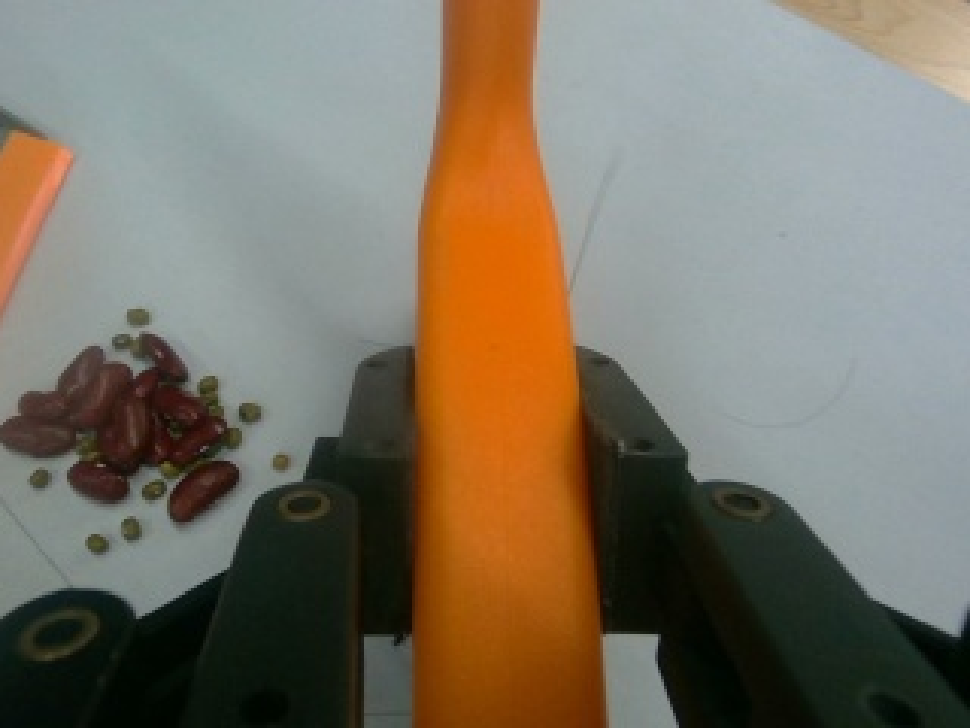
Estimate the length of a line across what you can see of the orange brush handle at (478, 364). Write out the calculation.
Physical size ≈ 2.2 cm
Opposite edges: (419, 366), (574, 361)
Size in the image = √((574 - 419)² + (366 - 361)²) = 155 px
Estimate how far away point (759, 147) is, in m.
0.214
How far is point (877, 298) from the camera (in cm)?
18.8
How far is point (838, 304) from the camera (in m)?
0.187
